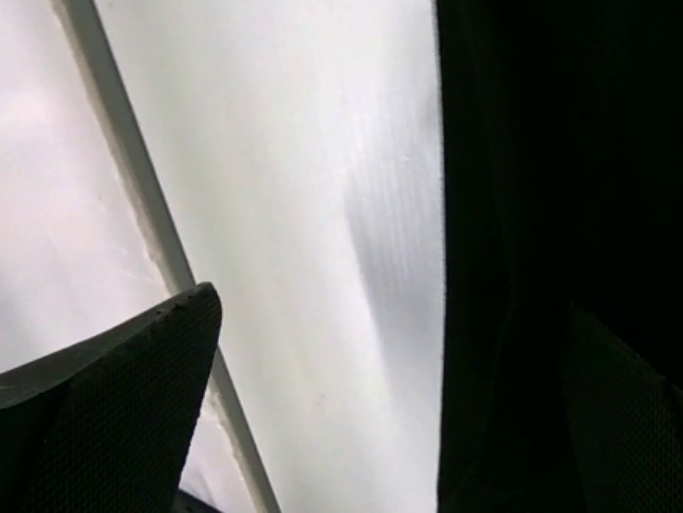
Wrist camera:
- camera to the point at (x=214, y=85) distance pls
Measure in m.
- 0.209 metres.
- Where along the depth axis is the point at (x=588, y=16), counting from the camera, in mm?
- 115 millimetres.
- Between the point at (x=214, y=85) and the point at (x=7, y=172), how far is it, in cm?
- 17.1 centimetres.
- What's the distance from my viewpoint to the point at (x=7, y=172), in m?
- 0.325 metres.
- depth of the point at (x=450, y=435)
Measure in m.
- 0.204 metres.
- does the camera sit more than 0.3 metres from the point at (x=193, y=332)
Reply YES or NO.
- NO.
